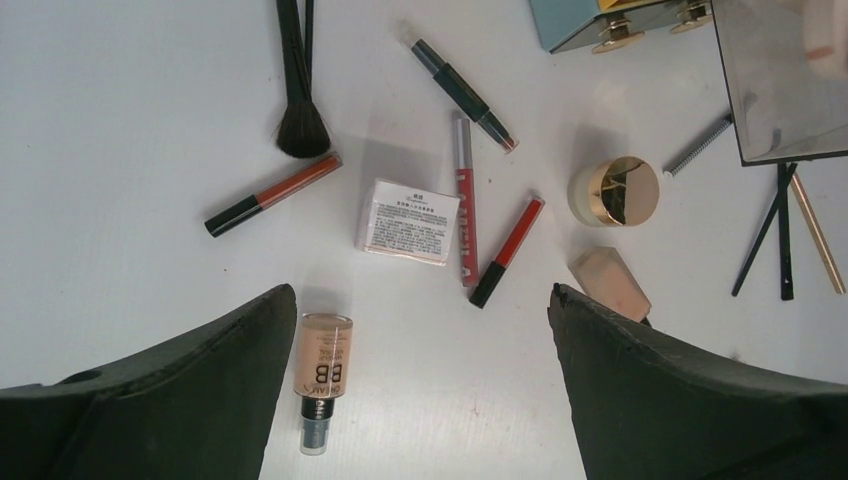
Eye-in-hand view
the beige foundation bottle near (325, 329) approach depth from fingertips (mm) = 59
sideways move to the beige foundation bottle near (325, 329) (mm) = left: 67
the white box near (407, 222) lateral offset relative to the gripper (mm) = left: 10
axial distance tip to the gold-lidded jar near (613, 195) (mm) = 158
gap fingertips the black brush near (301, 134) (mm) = 195
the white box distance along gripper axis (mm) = 107
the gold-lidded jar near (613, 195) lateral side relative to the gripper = right
